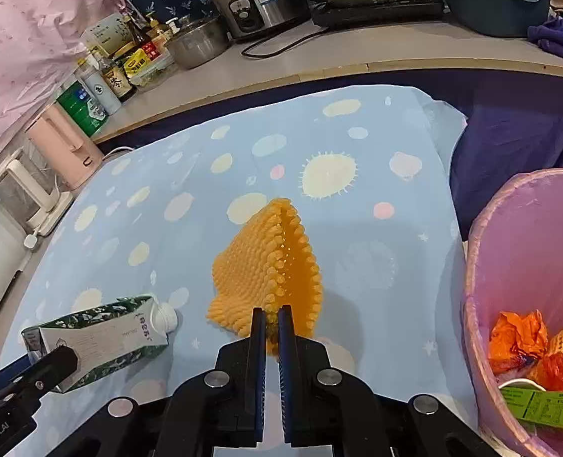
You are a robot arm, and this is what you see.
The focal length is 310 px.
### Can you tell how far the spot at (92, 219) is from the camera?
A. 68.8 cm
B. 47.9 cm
B

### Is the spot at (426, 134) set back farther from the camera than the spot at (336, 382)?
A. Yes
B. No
A

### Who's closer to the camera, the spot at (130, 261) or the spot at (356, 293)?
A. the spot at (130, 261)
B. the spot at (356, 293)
B

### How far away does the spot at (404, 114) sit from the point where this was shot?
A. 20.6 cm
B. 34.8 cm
B

